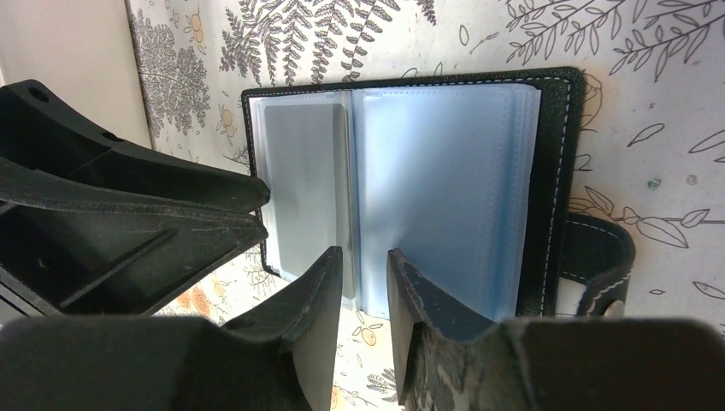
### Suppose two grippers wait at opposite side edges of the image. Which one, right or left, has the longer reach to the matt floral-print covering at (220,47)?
right

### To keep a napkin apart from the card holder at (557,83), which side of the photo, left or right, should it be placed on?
left

